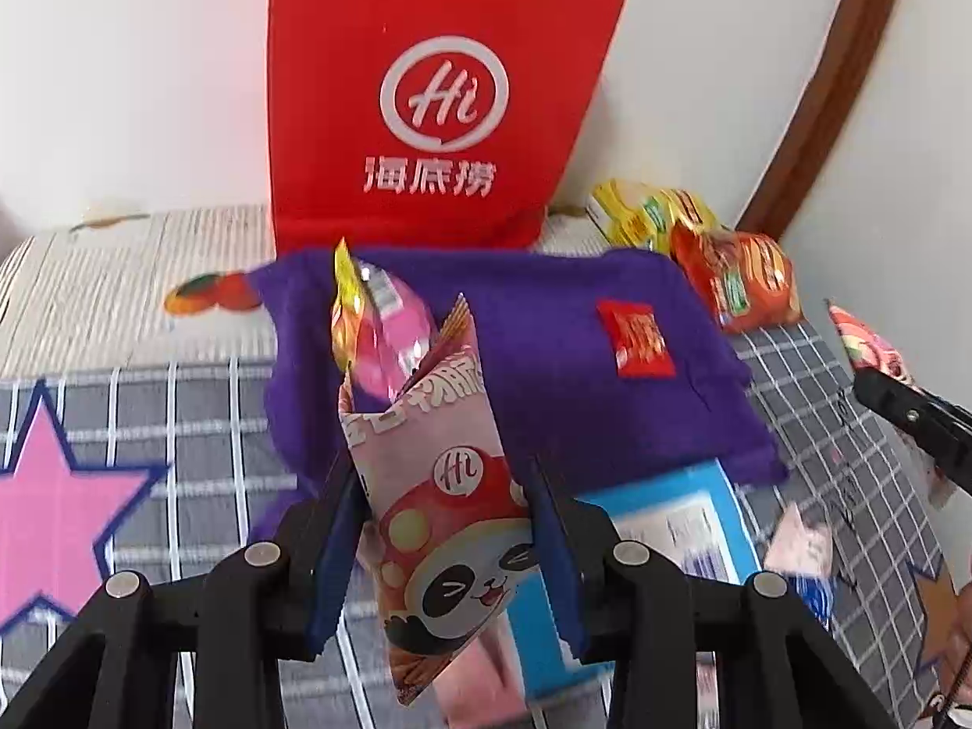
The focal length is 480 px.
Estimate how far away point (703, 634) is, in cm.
6.0
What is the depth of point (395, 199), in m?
0.342
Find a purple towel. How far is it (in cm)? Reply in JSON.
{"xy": [563, 403], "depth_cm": 33.2}
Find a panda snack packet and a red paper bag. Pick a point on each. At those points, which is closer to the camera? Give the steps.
Panda snack packet: at (446, 543), depth ~ 10.0 cm
Red paper bag: at (433, 57), depth ~ 25.9 cm
Compare the depths: 10.0 < 25.9
Closer: panda snack packet
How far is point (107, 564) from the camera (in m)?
0.198
